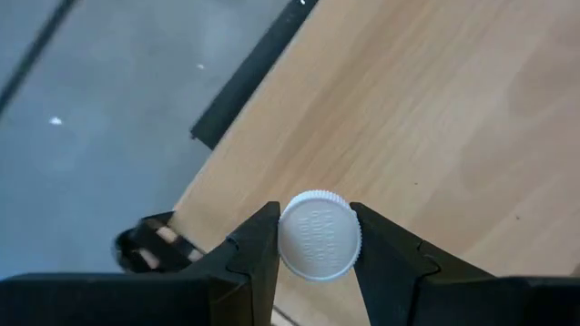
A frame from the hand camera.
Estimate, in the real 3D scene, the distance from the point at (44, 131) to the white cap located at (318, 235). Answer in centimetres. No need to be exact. The distance is about 102 centimetres.
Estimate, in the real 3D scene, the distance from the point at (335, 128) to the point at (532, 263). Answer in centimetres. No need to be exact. The distance is about 13 centimetres.
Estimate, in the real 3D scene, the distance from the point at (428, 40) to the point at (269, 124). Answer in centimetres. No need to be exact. The distance is about 10 centimetres.
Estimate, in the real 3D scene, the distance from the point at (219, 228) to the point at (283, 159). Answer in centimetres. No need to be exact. The distance is about 6 centimetres.
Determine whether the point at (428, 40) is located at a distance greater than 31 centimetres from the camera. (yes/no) no
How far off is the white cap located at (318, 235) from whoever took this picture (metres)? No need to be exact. 0.09 metres.
